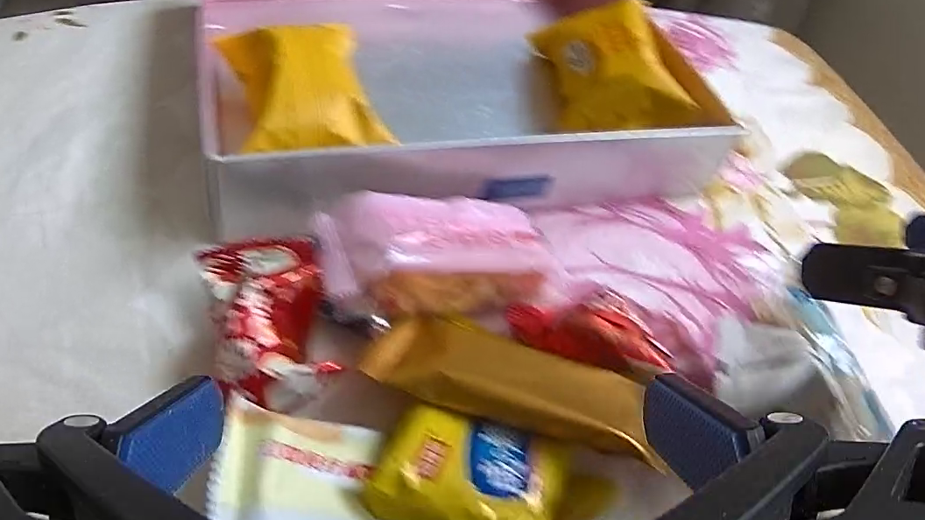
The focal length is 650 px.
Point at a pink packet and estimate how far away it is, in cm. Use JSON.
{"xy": [446, 237], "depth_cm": 22.8}
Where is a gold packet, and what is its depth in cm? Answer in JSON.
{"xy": [509, 377], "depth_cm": 20.1}
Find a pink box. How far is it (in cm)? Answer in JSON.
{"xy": [472, 168], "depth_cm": 25.9}
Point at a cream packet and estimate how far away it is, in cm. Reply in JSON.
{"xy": [289, 466], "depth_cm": 17.2}
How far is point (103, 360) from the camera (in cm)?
20.9
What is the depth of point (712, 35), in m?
0.48
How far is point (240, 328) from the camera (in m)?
0.20
